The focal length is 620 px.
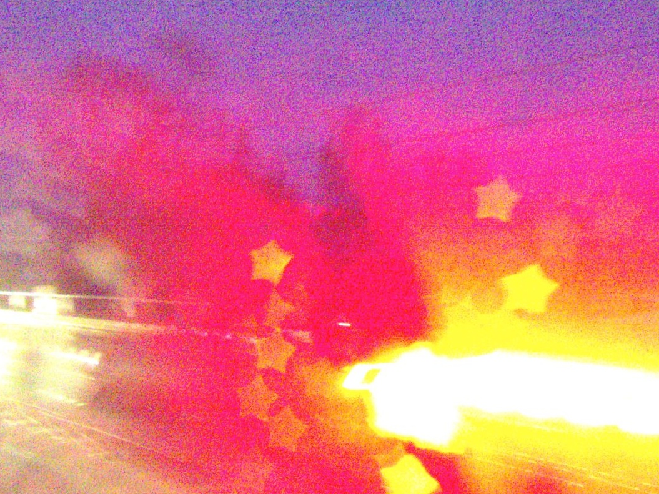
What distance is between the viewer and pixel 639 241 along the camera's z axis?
2243 mm

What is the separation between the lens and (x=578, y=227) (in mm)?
2441

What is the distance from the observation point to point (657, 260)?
86.1 inches

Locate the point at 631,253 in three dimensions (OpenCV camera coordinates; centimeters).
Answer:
(108, 3, 226)

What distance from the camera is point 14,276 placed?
7015cm

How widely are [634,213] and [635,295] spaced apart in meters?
0.29

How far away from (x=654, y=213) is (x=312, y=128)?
126 cm

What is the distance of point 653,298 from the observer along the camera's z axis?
7.99ft

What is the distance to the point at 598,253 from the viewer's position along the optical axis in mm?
2270

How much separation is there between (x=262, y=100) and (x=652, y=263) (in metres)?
1.47

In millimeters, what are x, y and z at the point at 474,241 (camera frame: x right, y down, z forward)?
(732, -28, 3174)

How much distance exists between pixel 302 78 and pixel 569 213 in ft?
3.72

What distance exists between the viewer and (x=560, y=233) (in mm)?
2431

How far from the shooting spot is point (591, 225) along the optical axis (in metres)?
2.34

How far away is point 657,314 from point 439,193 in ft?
2.89

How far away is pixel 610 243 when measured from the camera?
230cm

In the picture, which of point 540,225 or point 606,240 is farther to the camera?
point 540,225

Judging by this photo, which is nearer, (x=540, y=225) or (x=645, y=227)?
(x=645, y=227)

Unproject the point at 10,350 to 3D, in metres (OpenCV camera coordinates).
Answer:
(-6.45, 2.05, 12.44)

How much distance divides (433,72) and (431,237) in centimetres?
170
